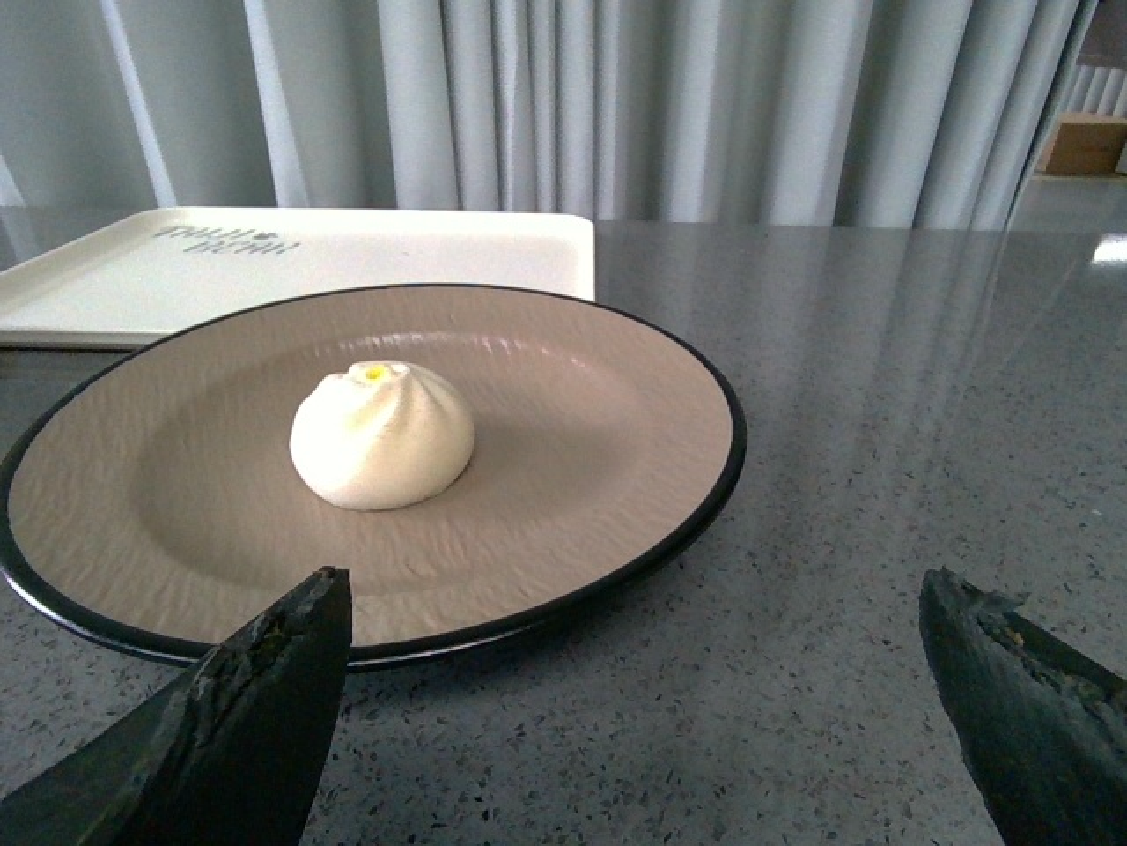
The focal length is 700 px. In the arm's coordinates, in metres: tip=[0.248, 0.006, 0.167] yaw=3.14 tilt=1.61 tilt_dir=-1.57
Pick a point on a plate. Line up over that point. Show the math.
Plate: pixel (581, 406)
Going straight down, the gripper lands: below the picture
Offset right in the picture ~ -0.003 m
Offset up in the picture ~ 0.167 m
Picture right, in the arm's axes = (cos(yaw), sin(yaw)) = (cos(3.14), sin(3.14)) = (-1.000, 0.002)
Picture up, in the arm's axes = (-sin(yaw), cos(yaw)) = (-0.002, -1.000)
Move = offset right * picture right + offset up * picture up = -0.003 * (-1.000, 0.002) + 0.167 * (-0.002, -1.000) = (0.003, -0.167) m
Goal = tip + move = (0.248, 0.006) + (0.003, -0.167) = (0.251, -0.161) m
Distance to move = sqrt(0.003**2 + (-0.167)**2) = 0.167 m
Lined up before moving (within 0.02 m)? 0.167 >= 0.02, so no
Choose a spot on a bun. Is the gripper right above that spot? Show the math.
Bun: pixel (383, 436)
Going straight down, the gripper lands: below the picture
Offset right in the picture ~ -0.064 m
Offset up in the picture ~ 0.108 m
Picture right, in the arm's axes = (cos(yaw), sin(yaw)) = (cos(3.14), sin(3.14)) = (-1.000, 0.002)
Picture up, in the arm's axes = (-sin(yaw), cos(yaw)) = (-0.002, -1.000)
Move = offset right * picture right + offset up * picture up = -0.064 * (-1.000, 0.002) + 0.108 * (-0.002, -1.000) = (0.064, -0.108) m
Goal = tip + move = (0.248, 0.006) + (0.064, -0.108) = (0.312, -0.102) m
Distance to move = sqrt(0.064**2 + (-0.108)**2) = 0.126 m
Lined up (within 0.02 m)? 0.126 >= 0.02, so no
